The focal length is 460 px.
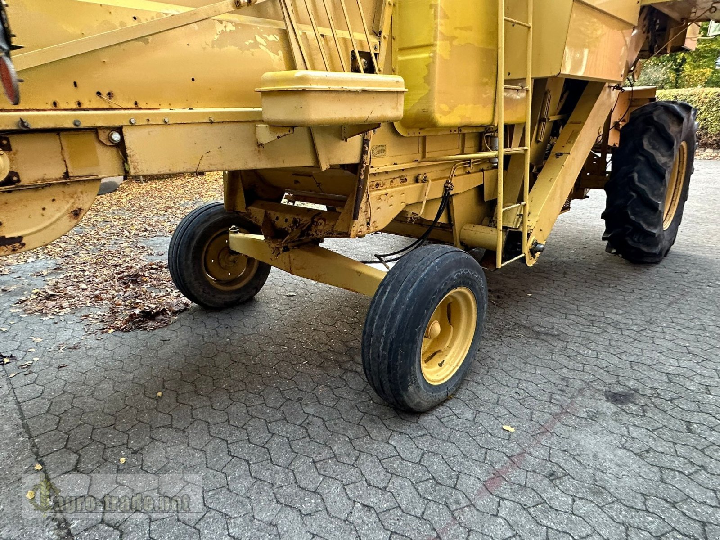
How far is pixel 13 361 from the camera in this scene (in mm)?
3357

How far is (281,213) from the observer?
3.17 metres

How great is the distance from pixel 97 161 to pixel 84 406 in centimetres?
182

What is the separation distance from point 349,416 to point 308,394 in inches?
13.5

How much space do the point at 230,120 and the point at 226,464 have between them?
168 centimetres

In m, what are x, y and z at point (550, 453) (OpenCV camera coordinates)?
(1.00, 0.96, 2.43)

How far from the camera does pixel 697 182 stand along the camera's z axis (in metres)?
10.2

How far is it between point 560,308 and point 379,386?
2.40 m

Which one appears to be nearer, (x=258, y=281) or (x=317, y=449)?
(x=317, y=449)

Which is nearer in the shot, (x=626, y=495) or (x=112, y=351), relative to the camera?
(x=626, y=495)

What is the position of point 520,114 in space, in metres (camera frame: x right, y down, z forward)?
(1.09, -1.05, 3.15)

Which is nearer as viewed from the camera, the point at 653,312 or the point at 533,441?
the point at 533,441

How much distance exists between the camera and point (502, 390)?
297 cm

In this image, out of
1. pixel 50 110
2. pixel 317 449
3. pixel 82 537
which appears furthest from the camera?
pixel 317 449

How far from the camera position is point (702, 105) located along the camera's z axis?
1408 cm

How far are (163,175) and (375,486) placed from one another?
5.61 ft

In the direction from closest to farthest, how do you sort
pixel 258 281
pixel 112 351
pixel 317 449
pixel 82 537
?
pixel 82 537
pixel 317 449
pixel 112 351
pixel 258 281

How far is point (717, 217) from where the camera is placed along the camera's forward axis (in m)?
7.24

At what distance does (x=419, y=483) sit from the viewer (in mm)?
2248

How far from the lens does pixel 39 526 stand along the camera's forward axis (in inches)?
80.3

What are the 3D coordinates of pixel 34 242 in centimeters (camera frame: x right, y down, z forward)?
(-118, -10, 167)

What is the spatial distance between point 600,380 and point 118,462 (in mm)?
2932

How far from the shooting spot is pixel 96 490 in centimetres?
222
